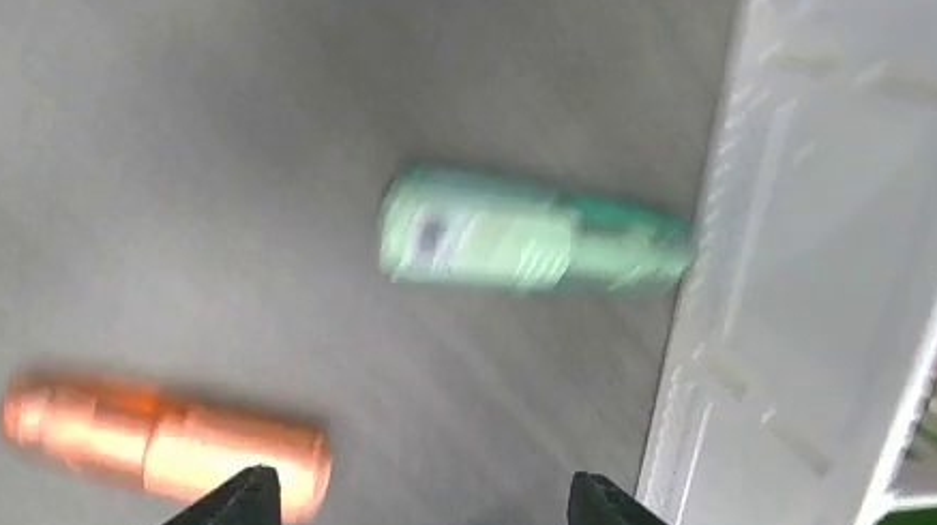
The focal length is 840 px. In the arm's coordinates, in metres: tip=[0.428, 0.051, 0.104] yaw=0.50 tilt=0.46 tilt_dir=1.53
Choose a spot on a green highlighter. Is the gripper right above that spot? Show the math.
Green highlighter: pixel (459, 226)
Going straight down, the gripper lands at: (346, 303)
Gap right in the picture ≈ 0.027 m
Gap up in the picture ≈ 0.024 m
Picture right, in the arm's axes = (cos(yaw), sin(yaw)) = (cos(0.50), sin(0.50)) = (0.878, 0.479)
Picture up, in the arm's axes = (-sin(yaw), cos(yaw)) = (-0.479, 0.878)
Move = gap right × picture right + gap up × picture up = 0.027 × (0.878, 0.479) + 0.024 × (-0.479, 0.878) = (0.012, 0.034) m
New position = tip + move = (0.428, 0.051) + (0.012, 0.034) = (0.440, 0.085) m
Length of the move = √(0.012² + 0.034²) = 0.036 m
Lined up (within 0.02 m)? 0.036 ≥ 0.02, so no
